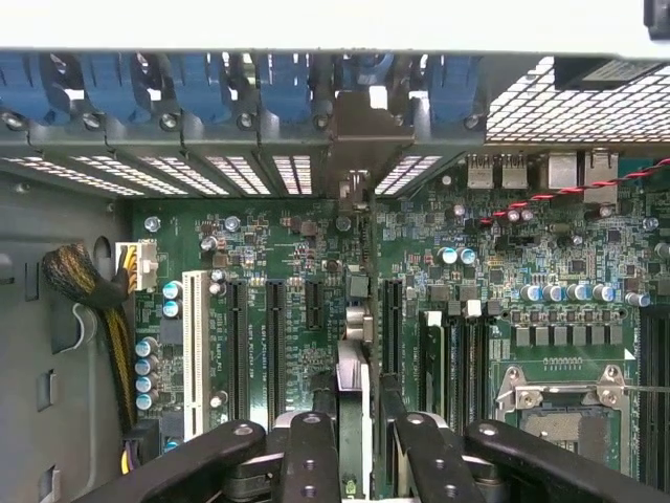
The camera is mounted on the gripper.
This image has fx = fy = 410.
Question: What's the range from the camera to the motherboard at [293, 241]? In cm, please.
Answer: 22.0

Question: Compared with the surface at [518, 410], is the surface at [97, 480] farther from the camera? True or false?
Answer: False.

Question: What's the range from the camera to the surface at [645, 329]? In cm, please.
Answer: 22.6

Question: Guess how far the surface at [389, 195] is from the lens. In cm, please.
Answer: 21.1

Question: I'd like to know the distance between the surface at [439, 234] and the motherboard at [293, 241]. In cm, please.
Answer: 7.8

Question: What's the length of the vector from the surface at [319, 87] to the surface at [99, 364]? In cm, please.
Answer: 16.9

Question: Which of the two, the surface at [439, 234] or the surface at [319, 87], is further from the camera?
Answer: surface at [439, 234]

